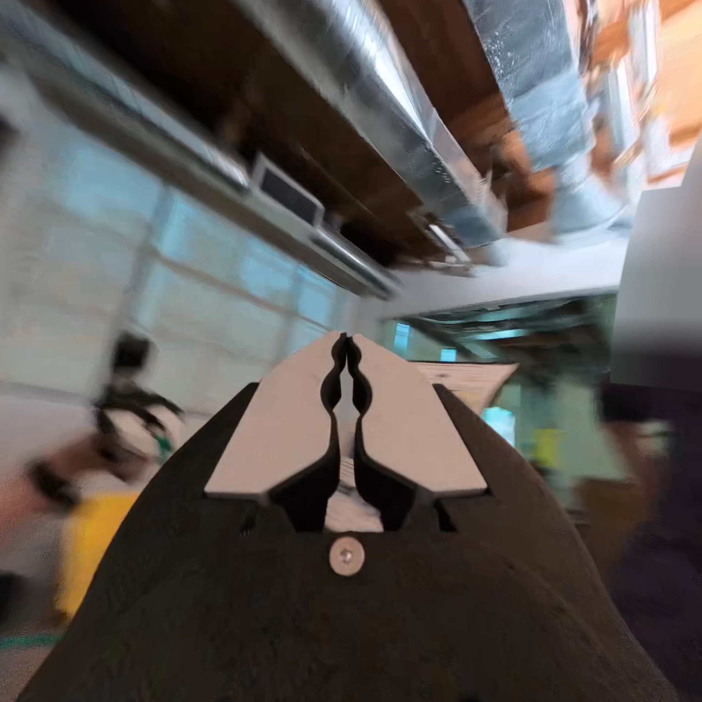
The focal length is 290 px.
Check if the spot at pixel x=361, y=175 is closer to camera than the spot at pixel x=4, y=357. No.
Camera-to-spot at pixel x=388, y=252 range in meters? The spot at pixel x=388, y=252 appears at a camera distance of 4.22 metres.
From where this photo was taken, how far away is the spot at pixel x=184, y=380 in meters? Along the camera's viewing axis, the spot at pixel x=184, y=380 is 2.88 metres out.
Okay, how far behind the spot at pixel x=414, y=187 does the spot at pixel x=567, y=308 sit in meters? The distance from the camera to the spot at pixel x=567, y=308 exceeds that to the spot at pixel x=414, y=187 by 1.70 metres.
